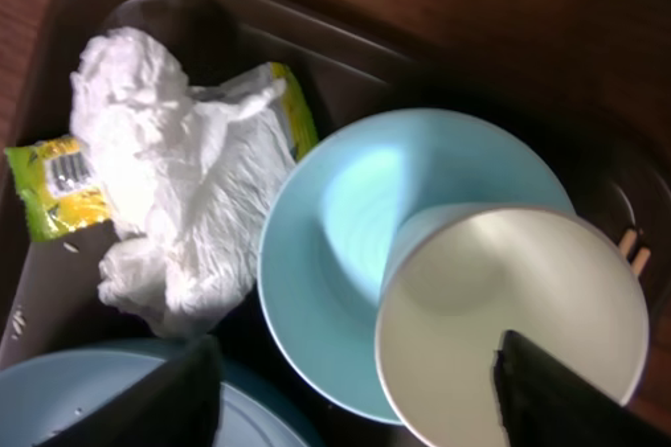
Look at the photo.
pre-approach end effector alignment for the brown serving tray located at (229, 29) (millimetres; count right and up as positive) ... [-56, +66]
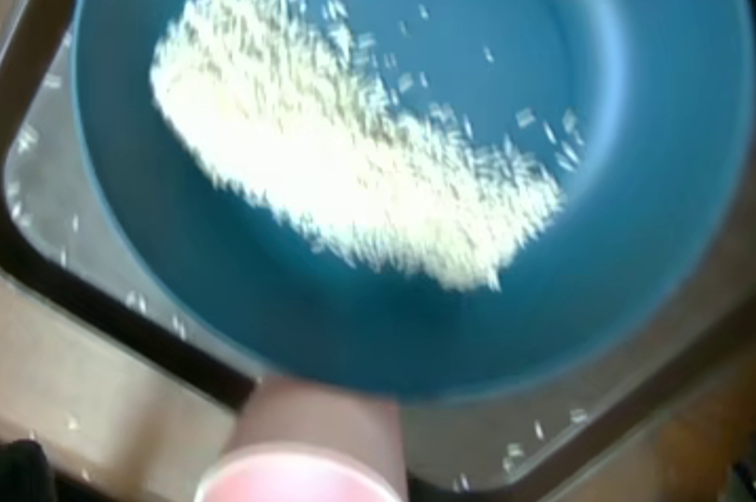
pre-approach end effector alignment for the light-blue bowl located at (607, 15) (millimetres; use signs: + is right and up) ... [+74, +47]
